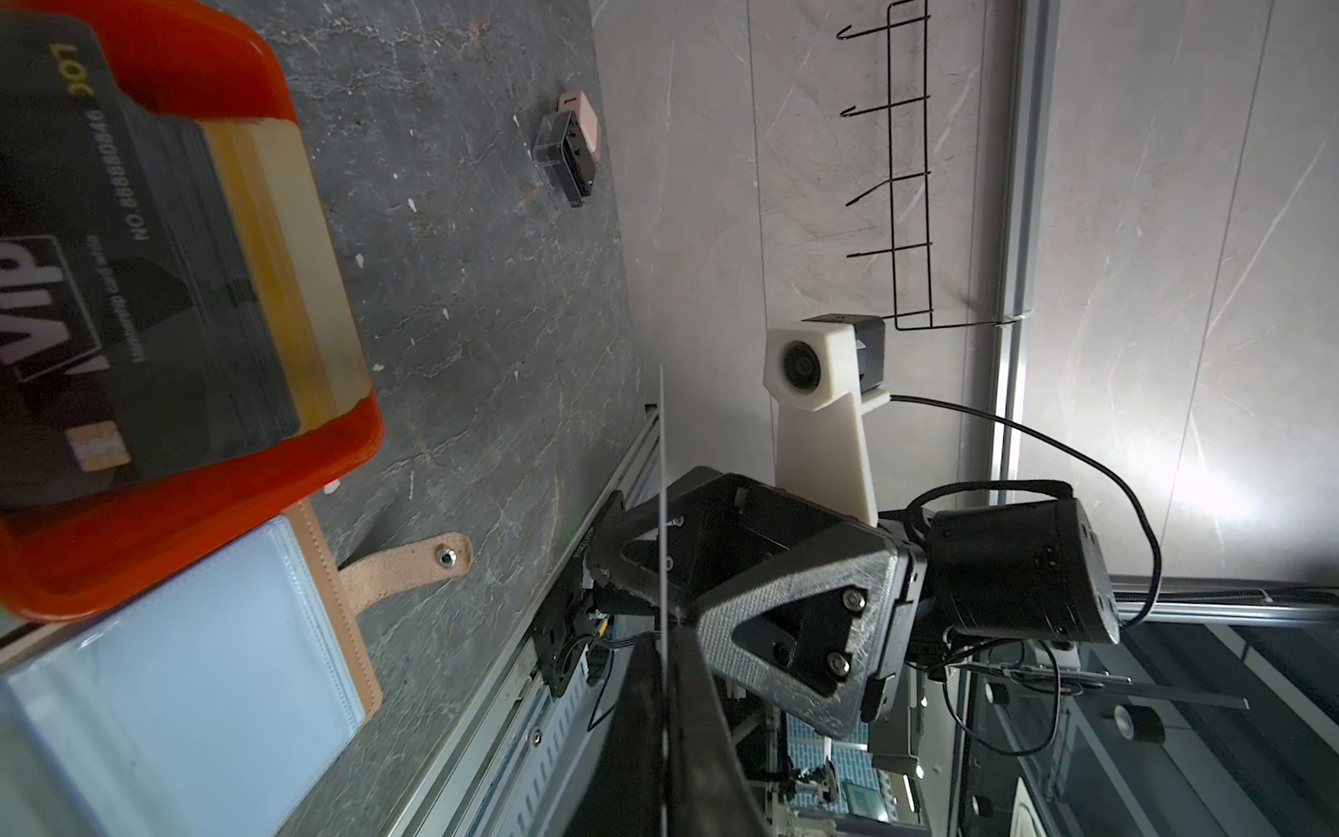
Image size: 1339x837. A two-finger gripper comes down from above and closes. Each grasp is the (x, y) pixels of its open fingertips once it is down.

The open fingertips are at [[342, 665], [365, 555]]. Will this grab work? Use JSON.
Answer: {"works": false, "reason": "misses"}

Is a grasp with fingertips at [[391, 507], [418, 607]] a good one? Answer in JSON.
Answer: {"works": true}

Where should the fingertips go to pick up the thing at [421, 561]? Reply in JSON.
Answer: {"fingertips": [[400, 608], [413, 515]]}

